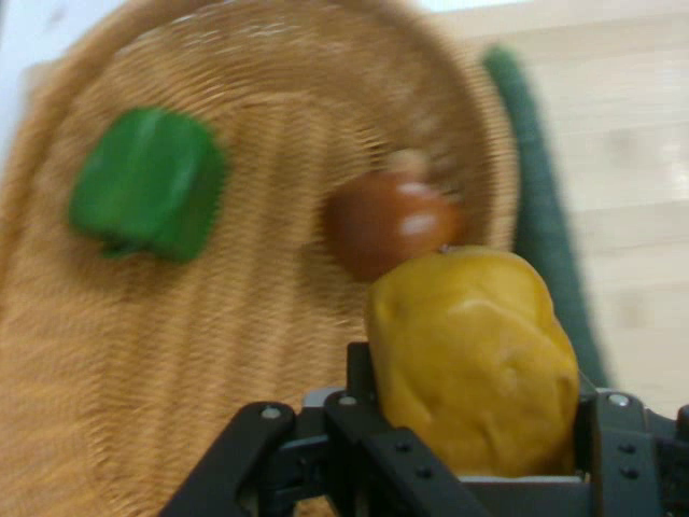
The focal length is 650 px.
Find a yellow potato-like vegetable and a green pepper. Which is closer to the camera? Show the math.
Yellow potato-like vegetable: pixel (472, 354), depth ≈ 13.4 cm
Green pepper: pixel (149, 185), depth ≈ 33.9 cm
Comparison: 13.4 < 33.9
Closer to the camera: yellow potato-like vegetable
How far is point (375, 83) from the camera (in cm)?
39.0
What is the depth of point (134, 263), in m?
0.398
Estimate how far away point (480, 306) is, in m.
0.137
